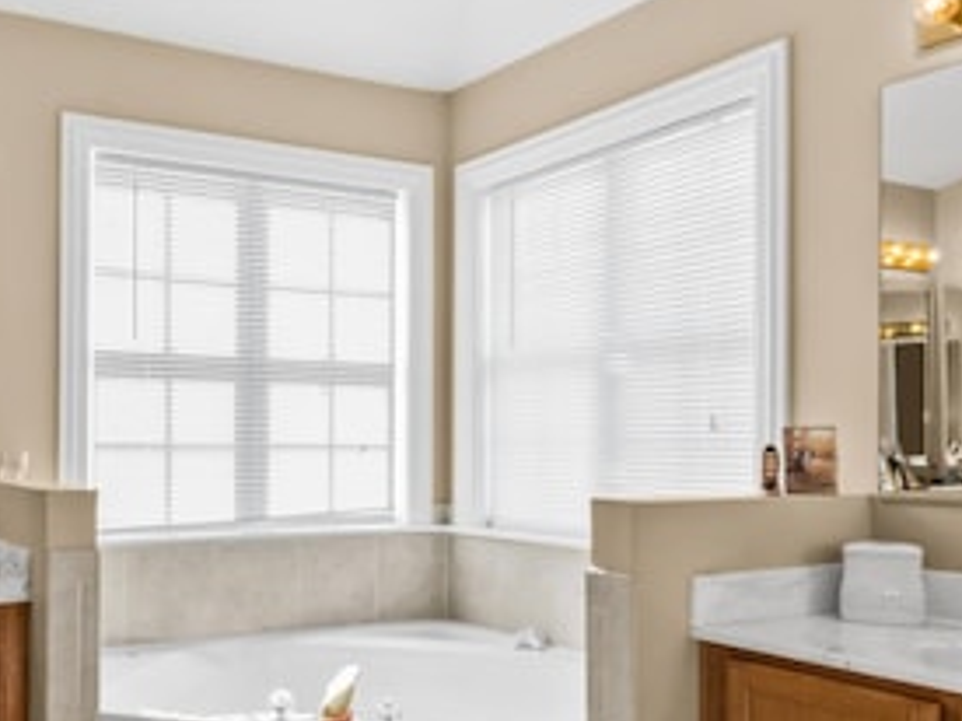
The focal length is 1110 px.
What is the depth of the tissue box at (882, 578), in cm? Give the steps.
Endpoints: (838, 584), (925, 584)
Real size: about 18.9 cm
Size in the image = 925 - 838 = 87 px
Distance = focal length * real size / size in the image = 1110 * 18.9 / 87 = 241.1 cm
